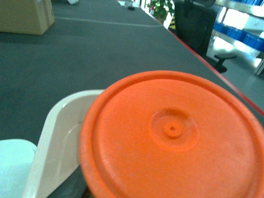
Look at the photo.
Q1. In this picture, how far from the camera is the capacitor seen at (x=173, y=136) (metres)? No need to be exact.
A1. Around 0.08 m.

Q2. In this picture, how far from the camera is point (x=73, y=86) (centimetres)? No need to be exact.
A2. Around 52 cm.

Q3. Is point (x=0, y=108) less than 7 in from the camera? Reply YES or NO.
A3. NO.

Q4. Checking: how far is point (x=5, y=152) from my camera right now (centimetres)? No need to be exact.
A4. Around 31 cm.

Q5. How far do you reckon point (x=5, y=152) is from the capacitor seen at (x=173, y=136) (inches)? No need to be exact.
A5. Around 14 in.

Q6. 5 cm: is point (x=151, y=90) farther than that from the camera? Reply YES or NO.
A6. YES.

